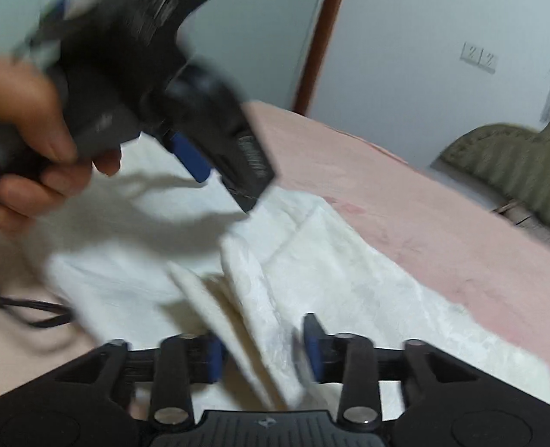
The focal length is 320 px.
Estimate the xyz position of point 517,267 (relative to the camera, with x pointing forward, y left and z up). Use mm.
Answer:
(389, -372, -58)

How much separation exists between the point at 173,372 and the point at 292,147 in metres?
0.50

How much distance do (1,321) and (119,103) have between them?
138 mm

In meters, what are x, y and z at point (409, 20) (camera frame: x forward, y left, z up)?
(1.270, -0.663, 1.024)

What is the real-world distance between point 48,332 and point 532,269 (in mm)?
607

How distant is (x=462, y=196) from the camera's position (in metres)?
0.62

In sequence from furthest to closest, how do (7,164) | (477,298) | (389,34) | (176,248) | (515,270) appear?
1. (389,34)
2. (515,270)
3. (477,298)
4. (176,248)
5. (7,164)

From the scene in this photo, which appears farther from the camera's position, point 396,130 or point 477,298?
point 396,130

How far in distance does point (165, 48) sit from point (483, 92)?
5.014ft

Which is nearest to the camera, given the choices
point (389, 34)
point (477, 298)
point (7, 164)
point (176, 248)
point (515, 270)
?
point (7, 164)

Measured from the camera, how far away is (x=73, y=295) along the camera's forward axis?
149 millimetres

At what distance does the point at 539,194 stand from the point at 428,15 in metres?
0.98

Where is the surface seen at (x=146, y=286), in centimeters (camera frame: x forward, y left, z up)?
(16.5, 7.1, -3.4)

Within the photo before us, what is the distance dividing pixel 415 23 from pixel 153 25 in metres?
1.64

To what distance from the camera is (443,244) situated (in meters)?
0.37

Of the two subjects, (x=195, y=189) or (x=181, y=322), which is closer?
(x=181, y=322)

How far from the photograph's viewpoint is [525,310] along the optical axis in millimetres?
286

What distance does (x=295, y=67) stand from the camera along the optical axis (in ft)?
5.13

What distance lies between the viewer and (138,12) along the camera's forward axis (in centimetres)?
10.3

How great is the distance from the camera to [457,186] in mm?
1320

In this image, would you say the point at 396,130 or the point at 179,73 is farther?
the point at 396,130

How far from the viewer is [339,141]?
676mm

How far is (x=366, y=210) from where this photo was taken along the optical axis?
393 mm
